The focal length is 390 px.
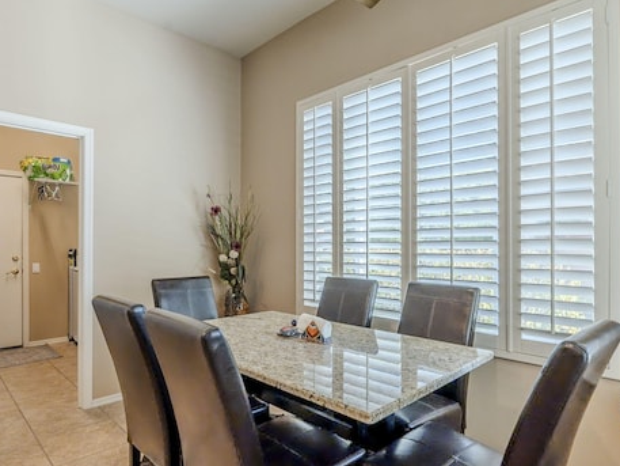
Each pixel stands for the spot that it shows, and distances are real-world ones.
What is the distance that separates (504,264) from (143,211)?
2960mm

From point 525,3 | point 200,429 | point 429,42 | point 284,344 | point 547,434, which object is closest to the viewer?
point 547,434

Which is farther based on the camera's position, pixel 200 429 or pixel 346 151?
pixel 346 151

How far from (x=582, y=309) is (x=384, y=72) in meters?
2.01

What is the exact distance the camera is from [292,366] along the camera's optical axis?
61.0 inches

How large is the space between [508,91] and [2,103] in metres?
3.40

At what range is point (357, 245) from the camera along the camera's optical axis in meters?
3.08

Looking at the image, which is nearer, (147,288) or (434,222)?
(434,222)

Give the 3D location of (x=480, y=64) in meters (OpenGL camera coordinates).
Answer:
(1.03, 1.01, -2.40)

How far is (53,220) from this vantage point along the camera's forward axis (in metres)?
5.21

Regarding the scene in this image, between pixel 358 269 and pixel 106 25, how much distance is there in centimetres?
298

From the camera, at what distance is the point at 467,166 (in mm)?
2425

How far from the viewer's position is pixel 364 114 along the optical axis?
10.0ft

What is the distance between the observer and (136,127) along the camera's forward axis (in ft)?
11.5

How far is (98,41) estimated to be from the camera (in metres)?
3.30

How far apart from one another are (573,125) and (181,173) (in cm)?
316

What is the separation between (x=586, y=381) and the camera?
1026 millimetres

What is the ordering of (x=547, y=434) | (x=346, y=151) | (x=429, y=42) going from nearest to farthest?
1. (x=547, y=434)
2. (x=429, y=42)
3. (x=346, y=151)

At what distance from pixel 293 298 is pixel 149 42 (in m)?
2.71

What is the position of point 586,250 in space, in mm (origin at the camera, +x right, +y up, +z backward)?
(1391, -92, -1974)

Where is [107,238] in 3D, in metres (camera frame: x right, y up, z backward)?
(-1.74, -0.05, -3.30)

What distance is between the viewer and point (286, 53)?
3.81 metres

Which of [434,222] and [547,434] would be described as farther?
[434,222]
